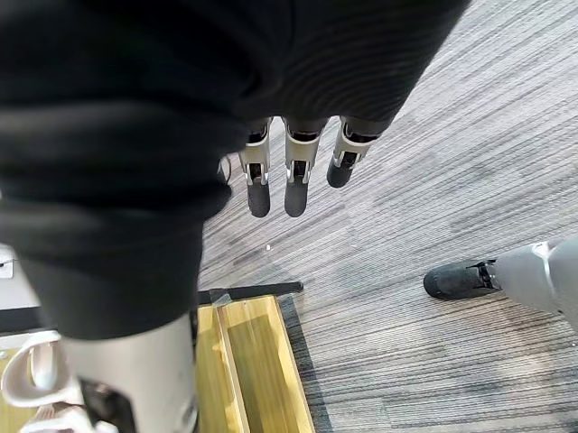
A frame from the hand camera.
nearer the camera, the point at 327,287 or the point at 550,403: The point at 550,403
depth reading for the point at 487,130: 51 cm
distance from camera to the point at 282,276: 74 cm
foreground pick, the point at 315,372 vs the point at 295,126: The point at 295,126
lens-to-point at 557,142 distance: 45 cm
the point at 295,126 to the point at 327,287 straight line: 59 cm
